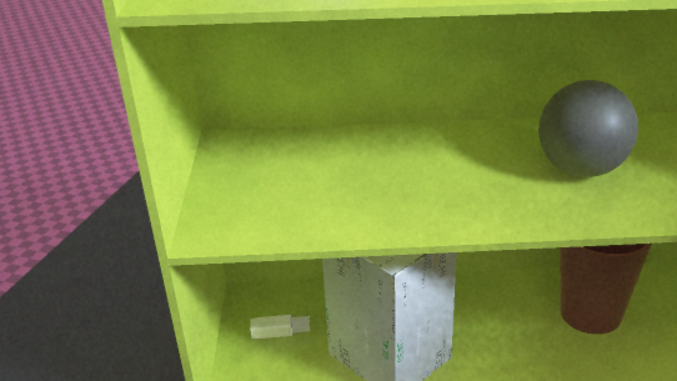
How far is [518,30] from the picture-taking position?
0.600 m

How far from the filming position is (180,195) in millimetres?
549

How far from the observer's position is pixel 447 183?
56.2 centimetres

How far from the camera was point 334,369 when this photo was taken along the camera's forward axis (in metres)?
0.626

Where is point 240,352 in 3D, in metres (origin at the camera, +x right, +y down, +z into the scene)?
(-0.079, 0.131, 0.647)

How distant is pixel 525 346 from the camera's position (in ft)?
2.087

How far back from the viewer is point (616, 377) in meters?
0.602

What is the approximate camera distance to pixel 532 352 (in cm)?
63.0

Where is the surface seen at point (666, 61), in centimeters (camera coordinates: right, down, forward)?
(25.3, -10.0, 61.4)

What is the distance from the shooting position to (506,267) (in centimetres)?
72.0

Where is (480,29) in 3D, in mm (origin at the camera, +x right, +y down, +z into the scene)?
(105, -119, 599)

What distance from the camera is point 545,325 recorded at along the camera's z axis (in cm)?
65.6
